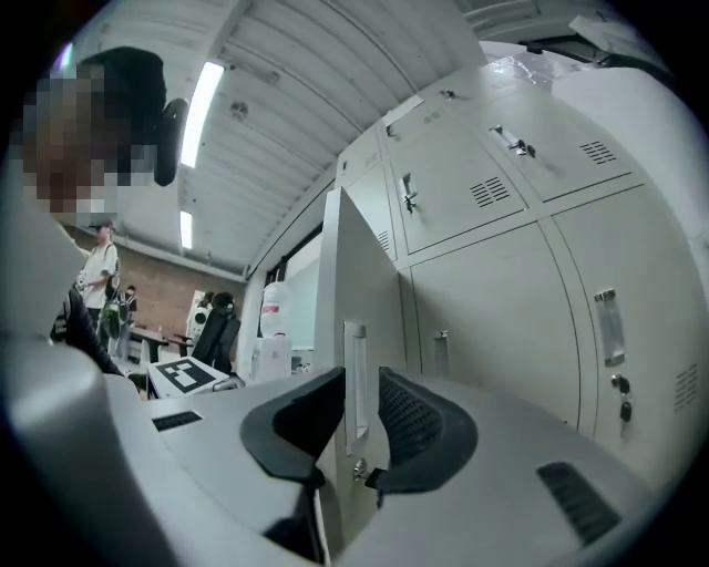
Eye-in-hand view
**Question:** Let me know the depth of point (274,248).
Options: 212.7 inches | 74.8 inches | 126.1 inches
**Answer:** 126.1 inches

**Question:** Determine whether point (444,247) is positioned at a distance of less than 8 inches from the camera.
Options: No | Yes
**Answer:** No

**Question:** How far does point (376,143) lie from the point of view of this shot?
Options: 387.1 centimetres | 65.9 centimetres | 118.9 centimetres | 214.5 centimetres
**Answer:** 65.9 centimetres

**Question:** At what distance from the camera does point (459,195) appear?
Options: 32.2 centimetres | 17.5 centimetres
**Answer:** 32.2 centimetres

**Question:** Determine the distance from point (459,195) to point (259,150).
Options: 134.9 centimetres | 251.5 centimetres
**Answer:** 251.5 centimetres

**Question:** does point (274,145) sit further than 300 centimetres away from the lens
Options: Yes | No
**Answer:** No

